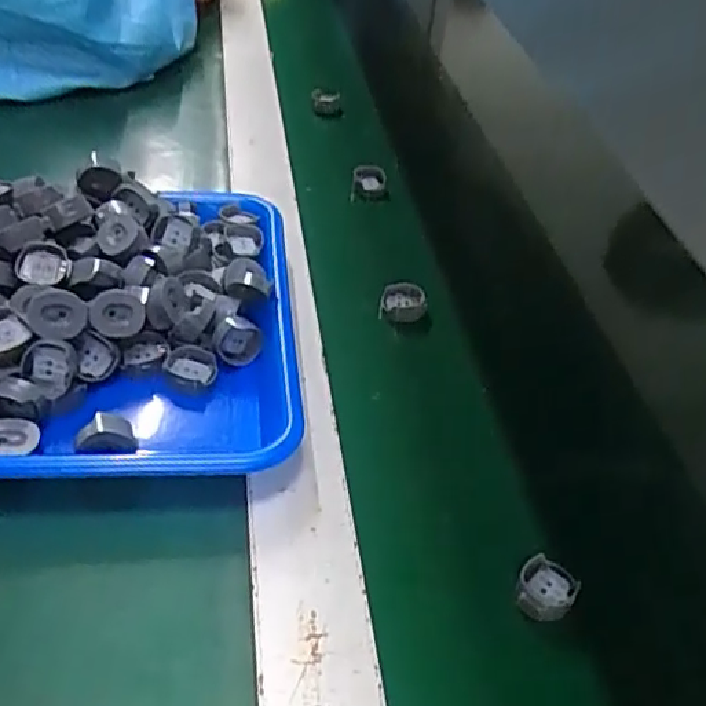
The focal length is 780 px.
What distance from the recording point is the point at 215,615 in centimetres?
33.2

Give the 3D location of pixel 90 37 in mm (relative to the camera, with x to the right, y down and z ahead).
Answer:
(-235, -282, 692)

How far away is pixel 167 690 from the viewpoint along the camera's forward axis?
1.001ft

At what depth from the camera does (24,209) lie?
1.495ft

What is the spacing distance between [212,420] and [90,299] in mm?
90

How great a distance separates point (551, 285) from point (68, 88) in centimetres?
77.2

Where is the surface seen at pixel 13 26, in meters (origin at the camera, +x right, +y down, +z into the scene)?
(-0.296, -0.284, 0.673)

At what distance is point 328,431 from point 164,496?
93 mm

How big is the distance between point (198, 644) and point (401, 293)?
275 mm

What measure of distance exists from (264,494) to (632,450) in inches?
19.02

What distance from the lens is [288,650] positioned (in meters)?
0.318

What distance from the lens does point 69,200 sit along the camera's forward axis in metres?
0.453

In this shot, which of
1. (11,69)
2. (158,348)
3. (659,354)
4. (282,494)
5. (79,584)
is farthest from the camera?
(659,354)

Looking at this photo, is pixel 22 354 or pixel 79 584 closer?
pixel 79 584

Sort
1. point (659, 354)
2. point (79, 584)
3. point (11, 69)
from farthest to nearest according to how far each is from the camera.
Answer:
point (659, 354)
point (11, 69)
point (79, 584)

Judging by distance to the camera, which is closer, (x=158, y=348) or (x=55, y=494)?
(x=55, y=494)

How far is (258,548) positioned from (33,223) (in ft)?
0.754

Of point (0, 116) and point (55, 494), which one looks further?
point (0, 116)

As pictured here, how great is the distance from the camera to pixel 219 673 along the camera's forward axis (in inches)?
12.21

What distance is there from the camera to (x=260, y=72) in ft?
2.605

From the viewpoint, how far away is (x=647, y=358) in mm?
1407

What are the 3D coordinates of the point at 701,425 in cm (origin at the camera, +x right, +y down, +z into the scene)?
(69.2, 14.5, 155.1)

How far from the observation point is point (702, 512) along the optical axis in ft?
2.460
